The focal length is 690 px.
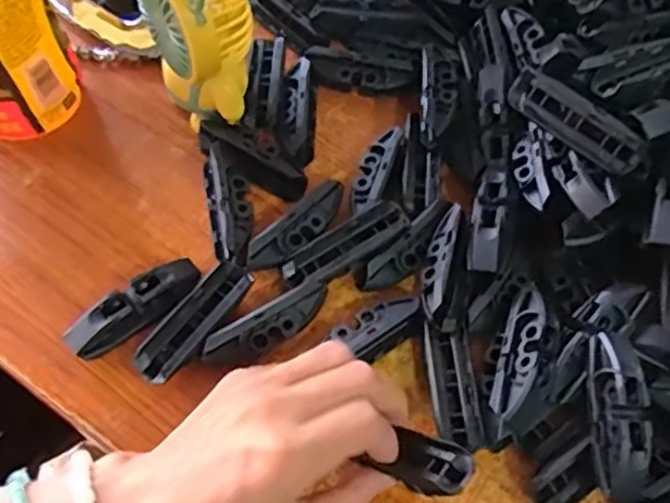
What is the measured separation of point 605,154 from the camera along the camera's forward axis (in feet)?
1.141

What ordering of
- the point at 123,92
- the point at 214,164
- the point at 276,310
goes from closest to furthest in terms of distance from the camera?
the point at 276,310 < the point at 214,164 < the point at 123,92

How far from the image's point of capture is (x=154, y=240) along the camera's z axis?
1.258 ft

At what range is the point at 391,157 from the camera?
0.397 metres

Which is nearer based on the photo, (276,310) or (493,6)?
(276,310)

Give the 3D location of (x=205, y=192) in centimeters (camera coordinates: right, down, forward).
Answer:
(-7.4, -3.4, 39.4)

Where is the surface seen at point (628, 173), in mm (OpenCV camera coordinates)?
(146, -39, 345)

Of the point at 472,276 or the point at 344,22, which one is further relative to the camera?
the point at 344,22

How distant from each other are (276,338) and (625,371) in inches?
6.47

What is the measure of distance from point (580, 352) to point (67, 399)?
25.1 centimetres

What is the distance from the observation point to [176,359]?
337 millimetres

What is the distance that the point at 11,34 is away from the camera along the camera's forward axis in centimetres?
34.6

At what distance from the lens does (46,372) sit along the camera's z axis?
0.339 meters

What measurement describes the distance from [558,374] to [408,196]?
4.91 inches

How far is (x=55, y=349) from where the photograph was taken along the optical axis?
34.2 centimetres

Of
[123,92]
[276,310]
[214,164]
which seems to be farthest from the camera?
[123,92]

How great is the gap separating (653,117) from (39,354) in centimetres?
32.7

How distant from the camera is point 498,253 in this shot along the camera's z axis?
353 mm

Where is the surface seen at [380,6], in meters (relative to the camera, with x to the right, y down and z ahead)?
(0.029, -0.159, 0.448)

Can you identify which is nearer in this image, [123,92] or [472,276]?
[472,276]

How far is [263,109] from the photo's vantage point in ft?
1.357

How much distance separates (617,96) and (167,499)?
0.294 m

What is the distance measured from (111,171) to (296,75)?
0.126m
